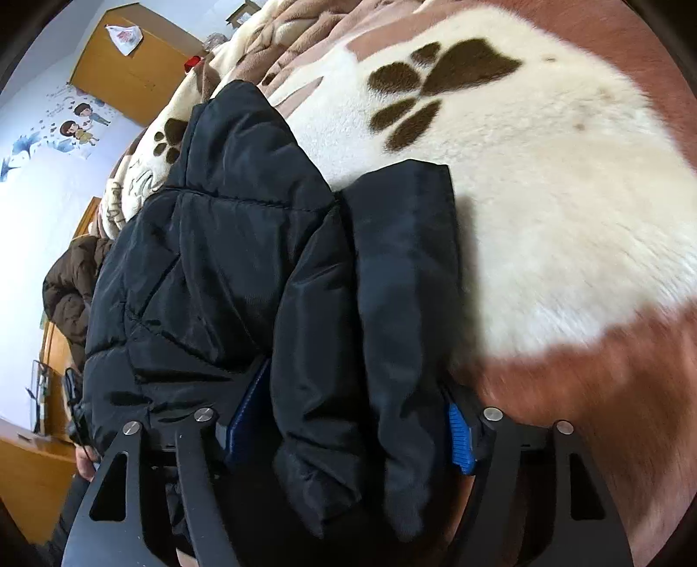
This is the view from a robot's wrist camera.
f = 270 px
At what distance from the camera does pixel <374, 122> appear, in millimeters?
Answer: 156 mm
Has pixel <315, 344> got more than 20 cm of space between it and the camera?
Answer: no
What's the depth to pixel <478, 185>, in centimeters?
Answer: 9.7 cm
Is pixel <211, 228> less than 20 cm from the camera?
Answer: yes
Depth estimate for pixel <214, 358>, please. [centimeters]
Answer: 11.8 cm
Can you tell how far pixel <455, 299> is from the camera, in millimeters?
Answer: 87 mm
